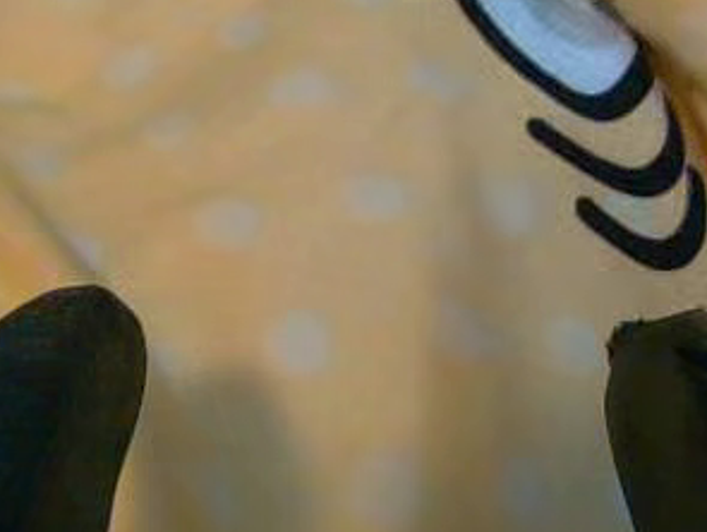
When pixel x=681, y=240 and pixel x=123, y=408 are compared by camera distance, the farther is pixel x=681, y=240.
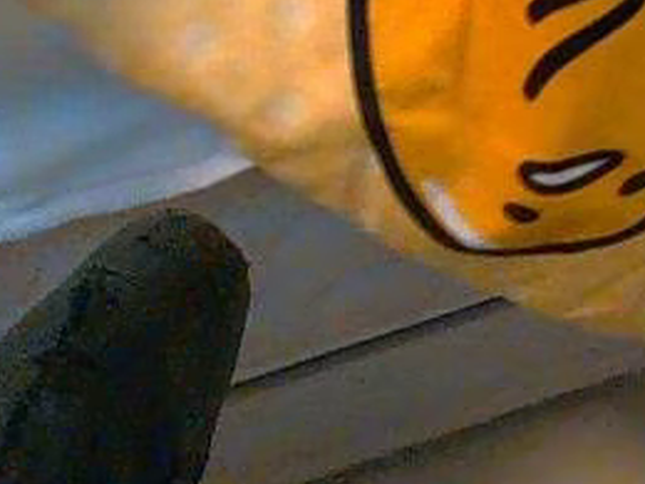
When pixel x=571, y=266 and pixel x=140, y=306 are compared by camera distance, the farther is pixel x=571, y=266.
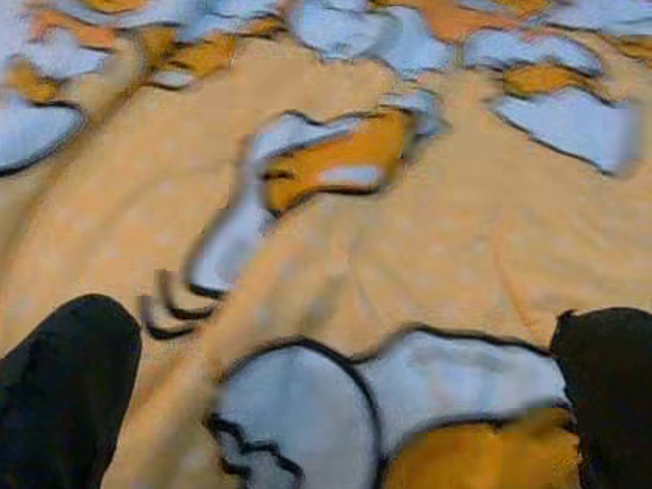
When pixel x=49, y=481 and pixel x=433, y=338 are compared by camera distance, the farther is pixel x=433, y=338.
